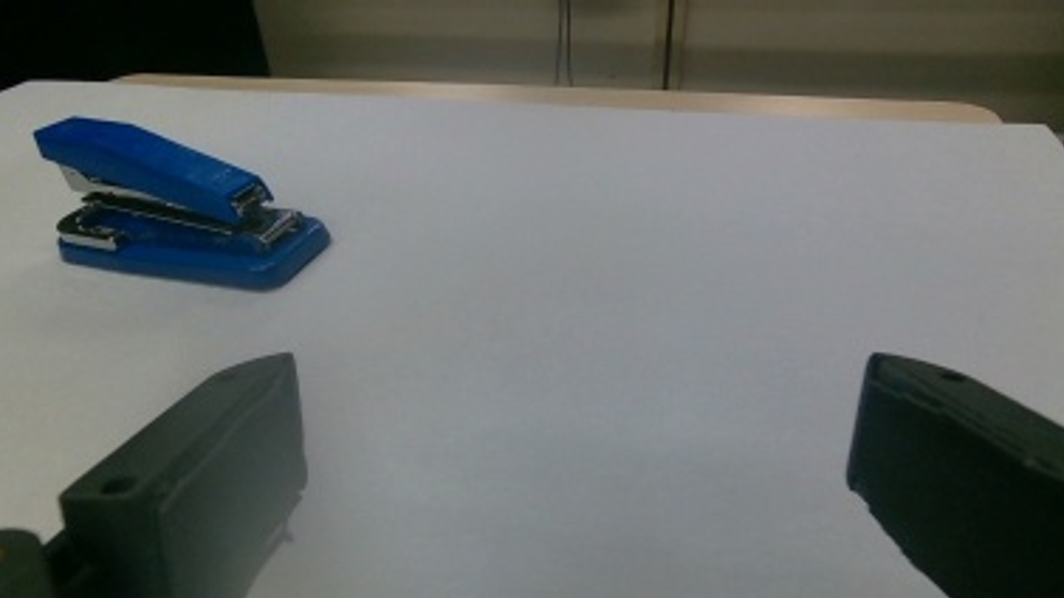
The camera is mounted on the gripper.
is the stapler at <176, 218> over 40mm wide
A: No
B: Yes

B

